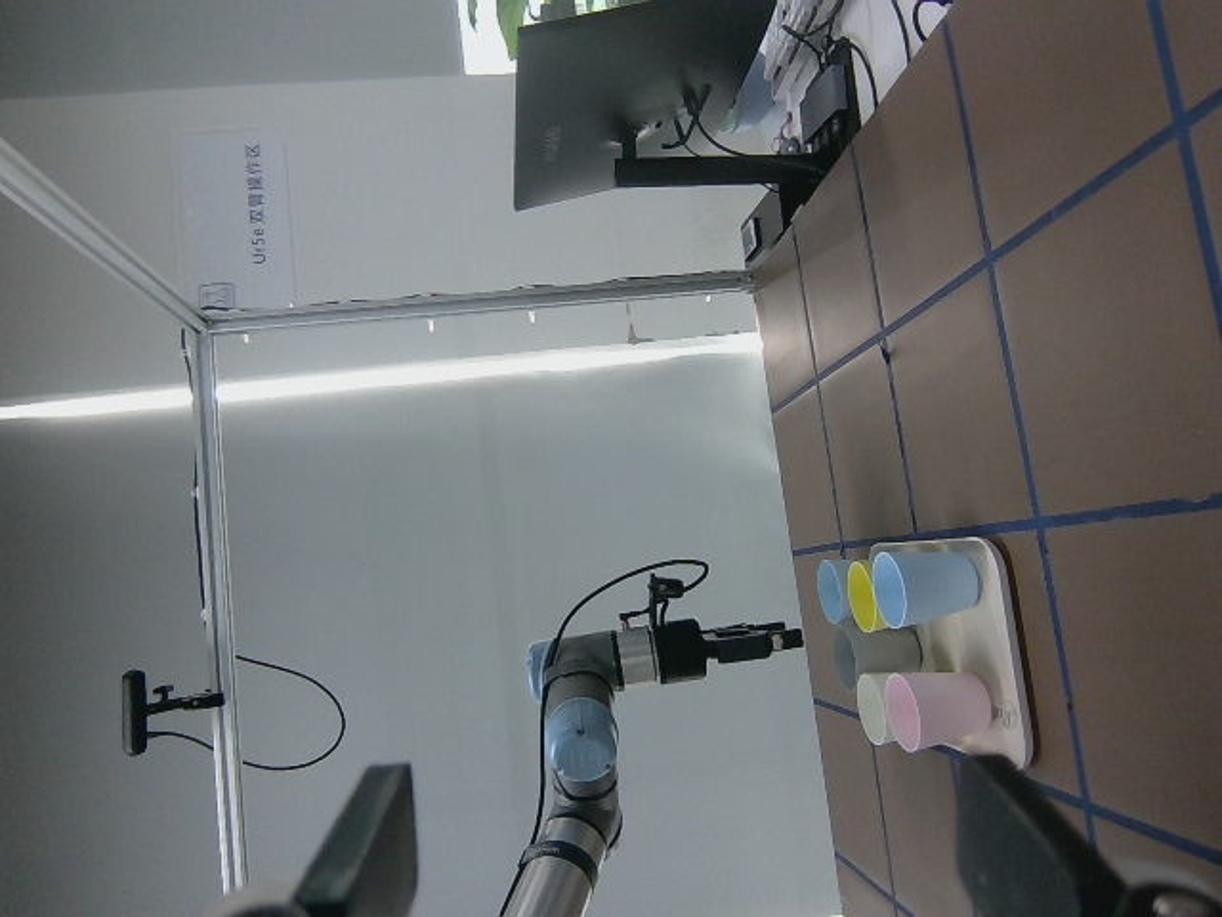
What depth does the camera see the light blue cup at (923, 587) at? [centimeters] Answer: Somewhere near 86.2 centimeters.
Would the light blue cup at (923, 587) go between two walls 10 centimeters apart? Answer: yes
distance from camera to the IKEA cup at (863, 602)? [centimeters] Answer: Roughly 97.9 centimeters from the viewpoint.
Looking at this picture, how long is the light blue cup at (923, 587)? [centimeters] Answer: It measures roughly 9.9 centimeters.
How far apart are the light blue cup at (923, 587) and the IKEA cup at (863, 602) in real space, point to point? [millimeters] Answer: About 124 millimeters.
